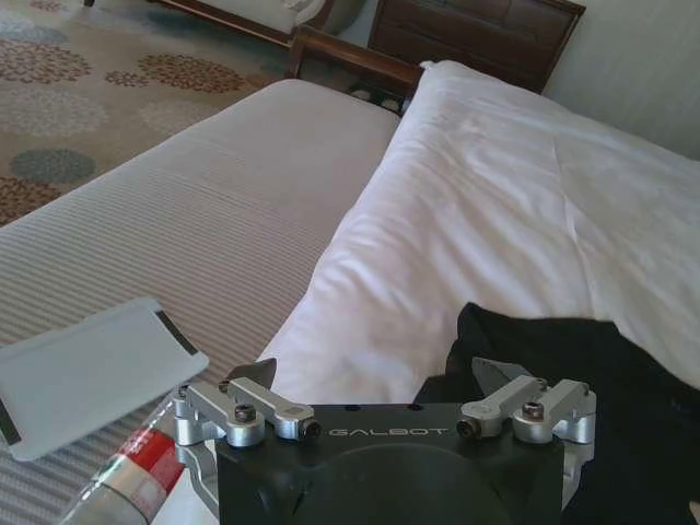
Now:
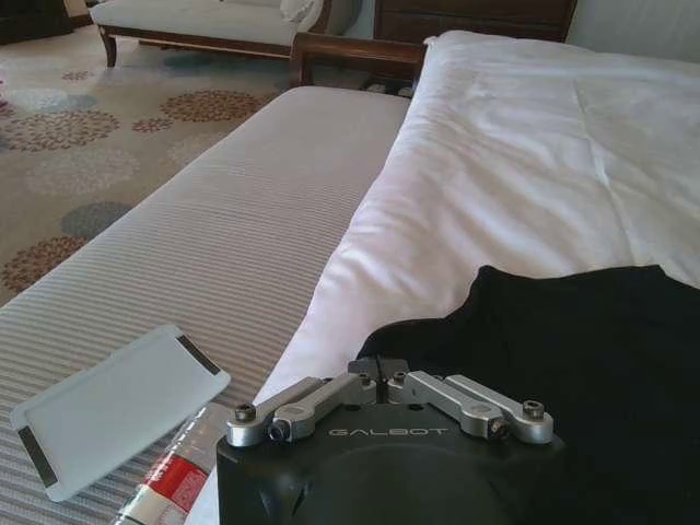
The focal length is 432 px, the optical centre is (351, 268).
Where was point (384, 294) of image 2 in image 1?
[382, 309]
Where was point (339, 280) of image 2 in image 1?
[338, 286]
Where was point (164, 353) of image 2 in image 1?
[141, 326]
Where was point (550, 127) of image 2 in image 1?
[531, 176]
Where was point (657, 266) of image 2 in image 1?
[612, 323]
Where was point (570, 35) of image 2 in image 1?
[546, 88]
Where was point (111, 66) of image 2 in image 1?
[88, 5]
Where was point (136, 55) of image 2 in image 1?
[118, 1]
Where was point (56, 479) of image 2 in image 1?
[19, 438]
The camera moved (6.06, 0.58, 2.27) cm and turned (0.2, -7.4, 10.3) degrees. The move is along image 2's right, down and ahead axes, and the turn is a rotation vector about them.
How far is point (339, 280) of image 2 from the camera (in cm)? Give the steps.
Same point in image 1: (338, 286)
Lens distortion: small
Corrected for the turn = (338, 286) rotated by (-0.2, 7.4, -10.3) degrees = (397, 285)
Parallax in x = 397 - 339 = 58 px
Pixels from centre = 397 - 351 = 46 px
Depth = (focal length * move right - pixels from centre * move ahead) / parallax = (432 * 6.06 - 46 * 2.27) / 58 = (2617.92 - 104.42) / 58 = 2513.5 / 58 = 43.3 cm
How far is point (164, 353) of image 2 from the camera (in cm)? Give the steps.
Same point in image 1: (141, 326)
Lens distortion: small
Corrected for the turn = (141, 326) rotated by (-0.2, 7.4, -10.3) degrees = (219, 355)
Parallax in x = 219 - 164 = 55 px
Pixels from centre = 219 - 351 = -132 px
Depth = (focal length * move right - pixels from centre * move ahead) / parallax = (432 * 6.06 - (-132) * 2.27) / 55 = (2617.92 - (-299.64)) / 55 = 2917.56 / 55 = 53.0 cm
